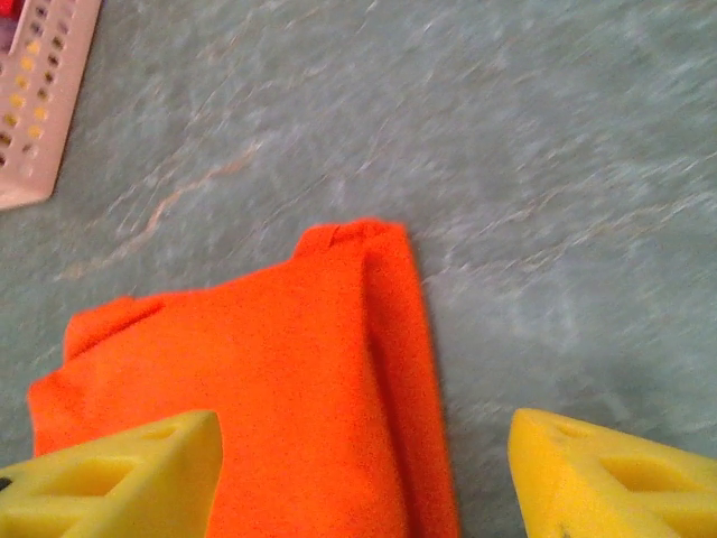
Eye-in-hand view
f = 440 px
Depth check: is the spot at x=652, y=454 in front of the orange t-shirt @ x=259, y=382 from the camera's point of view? yes
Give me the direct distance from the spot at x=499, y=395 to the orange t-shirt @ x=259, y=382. roughly 8.3 cm
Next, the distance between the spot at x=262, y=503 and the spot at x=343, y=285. roughly 7.6 cm
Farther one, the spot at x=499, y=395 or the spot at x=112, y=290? the spot at x=112, y=290
